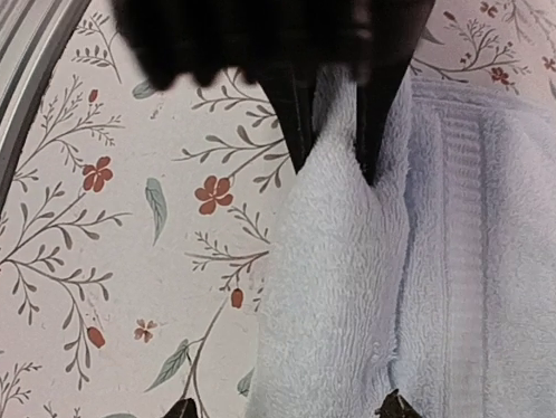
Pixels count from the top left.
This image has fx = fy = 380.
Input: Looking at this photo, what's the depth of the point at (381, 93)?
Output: 11.3 centimetres.
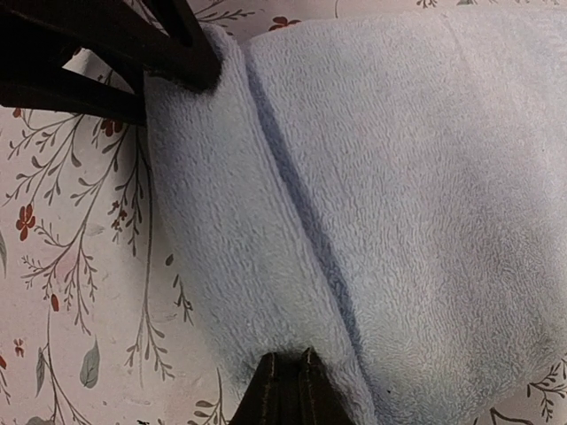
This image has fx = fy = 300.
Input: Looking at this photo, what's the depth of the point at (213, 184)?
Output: 10.6 centimetres.
